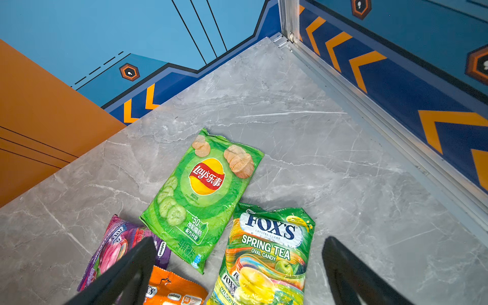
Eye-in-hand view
the purple packet side relative to gripper (left/right) ... left
left/right shift for the bag @ (187,215) ... 3.8 in to the left
